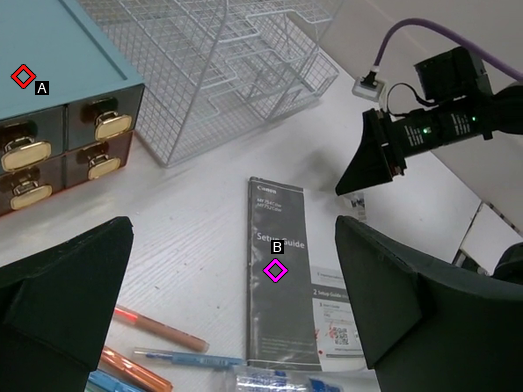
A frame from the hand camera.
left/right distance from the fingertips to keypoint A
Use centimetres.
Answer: 18.0 centimetres left
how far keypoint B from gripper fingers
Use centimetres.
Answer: 31.0 centimetres
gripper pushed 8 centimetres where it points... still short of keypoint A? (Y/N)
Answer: Y
